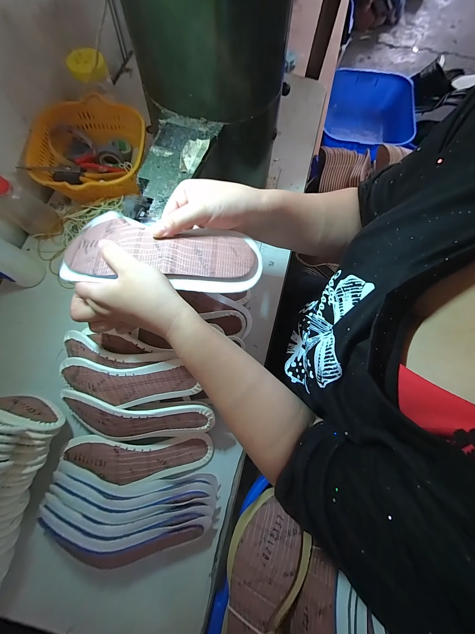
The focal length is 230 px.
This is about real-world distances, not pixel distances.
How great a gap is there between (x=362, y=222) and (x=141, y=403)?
0.391 meters

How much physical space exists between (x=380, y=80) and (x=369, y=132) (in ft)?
0.857

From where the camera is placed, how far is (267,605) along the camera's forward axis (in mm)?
272

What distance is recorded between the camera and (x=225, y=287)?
0.864 ft

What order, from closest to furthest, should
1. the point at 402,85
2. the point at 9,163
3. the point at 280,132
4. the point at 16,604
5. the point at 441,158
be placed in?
the point at 441,158 → the point at 16,604 → the point at 9,163 → the point at 280,132 → the point at 402,85

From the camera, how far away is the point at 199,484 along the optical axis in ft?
1.081

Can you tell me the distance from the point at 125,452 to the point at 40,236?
0.426 m

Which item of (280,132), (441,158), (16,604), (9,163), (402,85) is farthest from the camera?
(402,85)

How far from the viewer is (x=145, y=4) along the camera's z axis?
23.5 cm

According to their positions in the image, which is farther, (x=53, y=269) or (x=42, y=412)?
(x=53, y=269)

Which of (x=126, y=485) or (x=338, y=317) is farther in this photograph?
(x=126, y=485)

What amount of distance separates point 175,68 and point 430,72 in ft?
5.839

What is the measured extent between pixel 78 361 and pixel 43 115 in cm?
47.3

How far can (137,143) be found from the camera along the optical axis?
1.652 feet

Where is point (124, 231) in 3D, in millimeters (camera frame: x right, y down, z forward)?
(-129, -97, 262)

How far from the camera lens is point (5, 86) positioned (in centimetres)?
38.1

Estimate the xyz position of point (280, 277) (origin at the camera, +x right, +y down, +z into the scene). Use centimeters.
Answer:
(8.7, -8.0, 46.6)

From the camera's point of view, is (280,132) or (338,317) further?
(280,132)

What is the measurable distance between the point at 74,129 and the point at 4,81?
0.344 ft

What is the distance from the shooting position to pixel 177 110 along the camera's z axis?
1.032 ft

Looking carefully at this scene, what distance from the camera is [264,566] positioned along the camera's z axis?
0.953 feet

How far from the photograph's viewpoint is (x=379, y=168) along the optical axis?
94.5 cm

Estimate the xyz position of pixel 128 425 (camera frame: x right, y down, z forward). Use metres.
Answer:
(-0.151, 0.149, 0.317)
